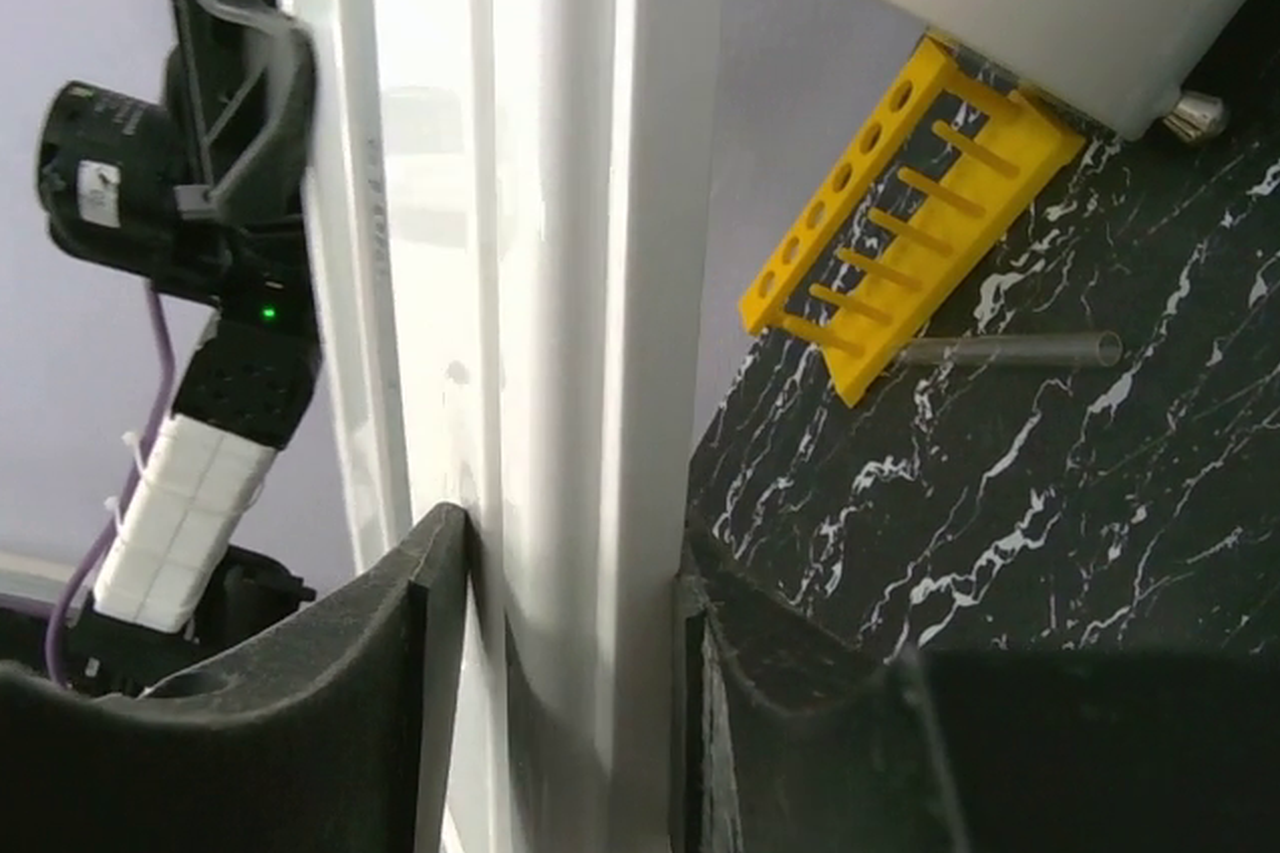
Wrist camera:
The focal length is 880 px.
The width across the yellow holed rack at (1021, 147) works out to 12 cm.
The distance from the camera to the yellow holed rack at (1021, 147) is 56 cm.
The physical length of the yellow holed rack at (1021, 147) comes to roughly 21 cm.
